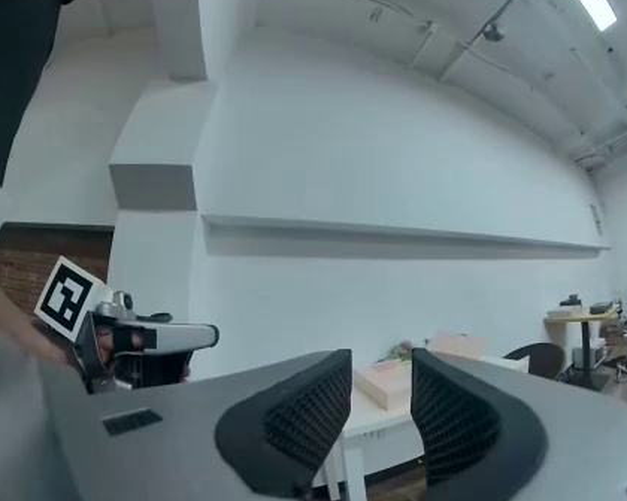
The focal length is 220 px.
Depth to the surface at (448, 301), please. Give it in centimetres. 127.5
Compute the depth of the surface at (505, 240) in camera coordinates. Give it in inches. 55.0
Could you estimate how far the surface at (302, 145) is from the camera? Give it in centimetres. 118.8
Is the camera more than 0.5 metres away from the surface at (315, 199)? Yes
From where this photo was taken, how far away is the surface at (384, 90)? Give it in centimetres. 141.3
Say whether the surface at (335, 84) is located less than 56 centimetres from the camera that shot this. No
